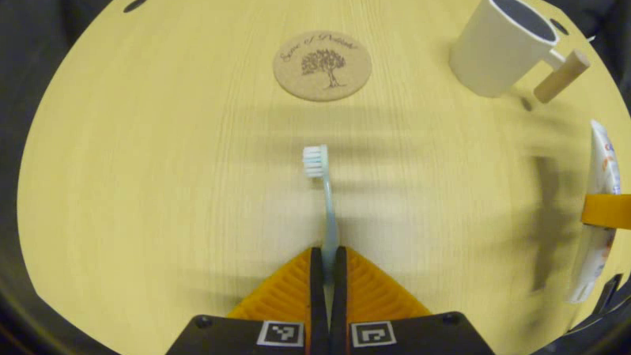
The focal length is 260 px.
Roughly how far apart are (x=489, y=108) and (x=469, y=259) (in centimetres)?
17.0

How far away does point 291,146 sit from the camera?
20.3 centimetres

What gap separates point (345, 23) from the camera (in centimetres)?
23.9

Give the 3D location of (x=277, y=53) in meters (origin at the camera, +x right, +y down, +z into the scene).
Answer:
(-0.041, -0.141, 0.226)

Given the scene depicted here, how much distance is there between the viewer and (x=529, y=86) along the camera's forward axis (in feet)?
0.700

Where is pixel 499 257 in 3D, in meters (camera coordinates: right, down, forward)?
(0.160, 0.087, 0.172)

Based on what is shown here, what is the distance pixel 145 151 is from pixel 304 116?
0.159m

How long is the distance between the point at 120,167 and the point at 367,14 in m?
0.343

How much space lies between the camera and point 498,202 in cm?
18.4

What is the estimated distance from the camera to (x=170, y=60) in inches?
9.18

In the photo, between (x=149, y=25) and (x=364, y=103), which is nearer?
(x=364, y=103)

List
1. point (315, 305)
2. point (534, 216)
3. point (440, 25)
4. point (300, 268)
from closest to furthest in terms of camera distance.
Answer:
point (315, 305)
point (300, 268)
point (534, 216)
point (440, 25)

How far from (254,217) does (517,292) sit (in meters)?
0.257

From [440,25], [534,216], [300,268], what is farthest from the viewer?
[440,25]

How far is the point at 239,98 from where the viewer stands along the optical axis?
0.216 meters

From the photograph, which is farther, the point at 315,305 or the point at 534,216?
the point at 534,216

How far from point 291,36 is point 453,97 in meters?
0.187

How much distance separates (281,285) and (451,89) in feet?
0.794

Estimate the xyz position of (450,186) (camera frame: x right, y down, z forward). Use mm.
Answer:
(112, 11, 190)

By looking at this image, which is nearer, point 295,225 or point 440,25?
point 295,225

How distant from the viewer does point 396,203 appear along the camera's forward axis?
18.9 cm

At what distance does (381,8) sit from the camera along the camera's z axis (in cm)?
24.7

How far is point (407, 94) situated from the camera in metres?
0.213
